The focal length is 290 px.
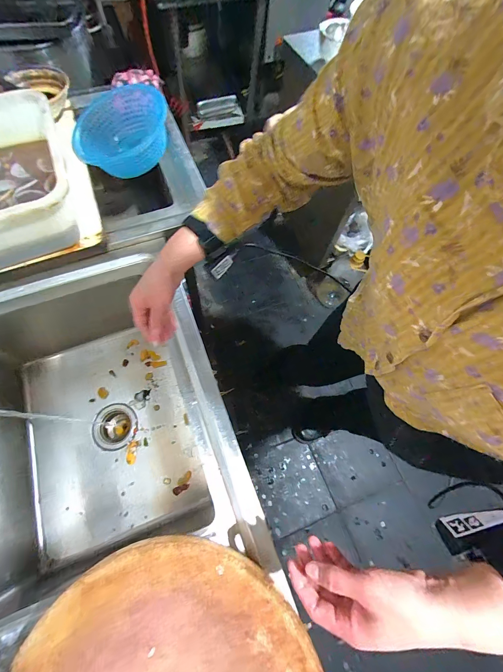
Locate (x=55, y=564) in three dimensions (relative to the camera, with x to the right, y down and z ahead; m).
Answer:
(-0.416, 0.479, 0.594)

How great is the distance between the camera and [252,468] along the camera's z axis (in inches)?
47.27

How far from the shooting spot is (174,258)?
1.411 feet

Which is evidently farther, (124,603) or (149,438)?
(149,438)

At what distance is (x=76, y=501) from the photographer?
2.189 ft

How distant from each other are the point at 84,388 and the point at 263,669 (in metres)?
0.659

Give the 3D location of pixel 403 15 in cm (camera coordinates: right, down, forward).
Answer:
(9.8, -20.9, 18.6)

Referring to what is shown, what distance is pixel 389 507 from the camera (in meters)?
1.194

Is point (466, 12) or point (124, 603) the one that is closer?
point (466, 12)

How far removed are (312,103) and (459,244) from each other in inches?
8.26

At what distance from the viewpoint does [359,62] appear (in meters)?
0.226

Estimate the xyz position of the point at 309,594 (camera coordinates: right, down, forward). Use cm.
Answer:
(5.9, 27.2, 32.0)

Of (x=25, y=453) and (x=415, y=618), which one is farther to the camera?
(x=25, y=453)

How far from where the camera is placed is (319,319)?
1.467 m

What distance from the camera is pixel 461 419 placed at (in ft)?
0.818

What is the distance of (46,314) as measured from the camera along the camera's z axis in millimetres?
613

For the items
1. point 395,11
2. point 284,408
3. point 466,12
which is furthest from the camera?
point 284,408

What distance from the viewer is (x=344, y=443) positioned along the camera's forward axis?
1268 millimetres

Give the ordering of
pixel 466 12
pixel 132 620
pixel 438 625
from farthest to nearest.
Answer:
1. pixel 132 620
2. pixel 438 625
3. pixel 466 12

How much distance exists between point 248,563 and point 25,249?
658mm

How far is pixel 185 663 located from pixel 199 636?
31mm

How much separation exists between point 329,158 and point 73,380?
30.63 inches

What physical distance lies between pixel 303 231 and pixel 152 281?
36.44 inches
